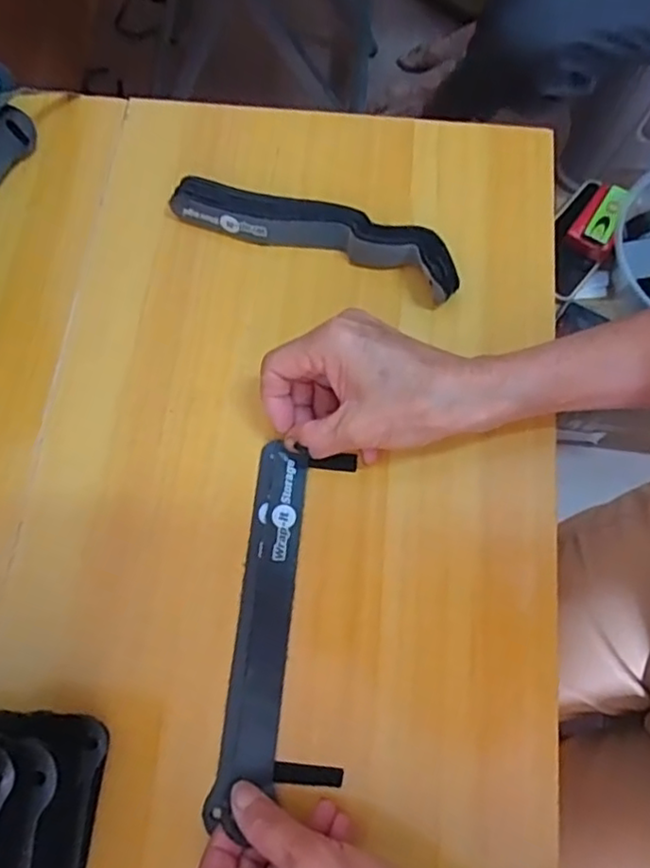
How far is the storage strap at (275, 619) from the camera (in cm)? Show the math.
Edge pixels: (304, 451), (240, 845)
Actual span ≈ 21.1 cm
Span in the image = √((304 - 240)² + (845 - 451)²) = 399 px
Focal length ≈ 630 px
Depth = focal length · actual span / span in the image = 630 · 21.1 / 399 = 33.3 cm
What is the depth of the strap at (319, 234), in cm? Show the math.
Edge pixels: (177, 185), (458, 276)
Actual span ≈ 18.5 cm
Span in the image = √((458 - 177)² + (276 - 185)²) = 295 px
Depth = focal length · actual span / span in the image = 630 · 18.5 / 295 = 39.5 cm
